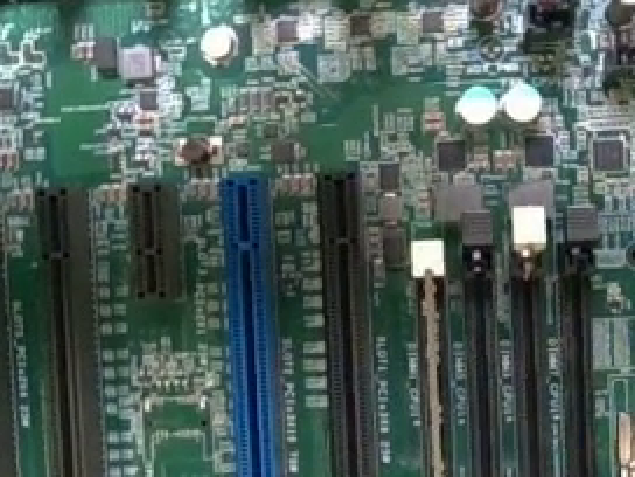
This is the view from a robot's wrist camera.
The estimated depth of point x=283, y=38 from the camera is 207 millimeters.
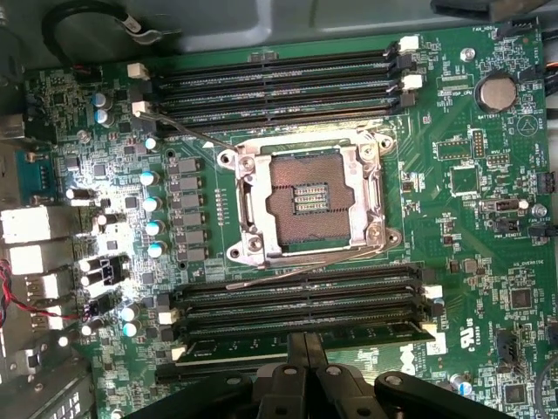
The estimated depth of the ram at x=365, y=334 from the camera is 192 millimeters.
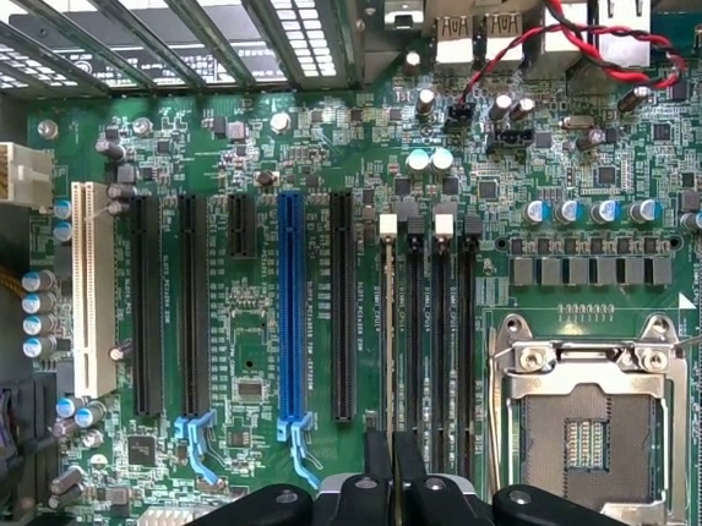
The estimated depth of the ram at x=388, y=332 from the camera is 192 millimeters.
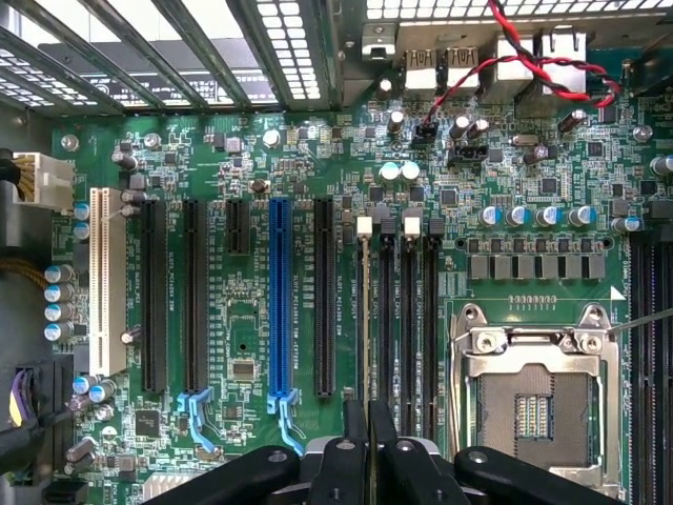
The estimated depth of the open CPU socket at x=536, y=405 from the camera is 190 millimeters.
